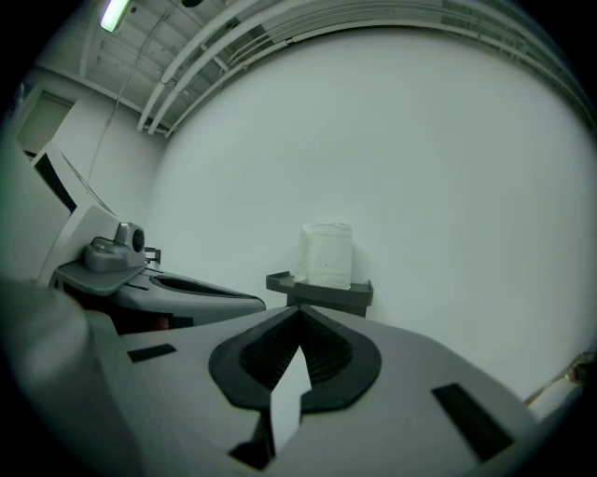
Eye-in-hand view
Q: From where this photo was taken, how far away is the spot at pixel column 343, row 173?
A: around 29.8 centimeters
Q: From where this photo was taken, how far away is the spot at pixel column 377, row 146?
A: around 27.2 centimeters
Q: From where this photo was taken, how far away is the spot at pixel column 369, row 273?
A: around 25.1 centimeters
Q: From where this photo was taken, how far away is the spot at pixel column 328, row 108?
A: around 34.2 centimeters
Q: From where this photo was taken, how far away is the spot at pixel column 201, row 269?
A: around 46.7 centimeters
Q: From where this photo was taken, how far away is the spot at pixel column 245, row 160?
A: around 44.4 centimeters
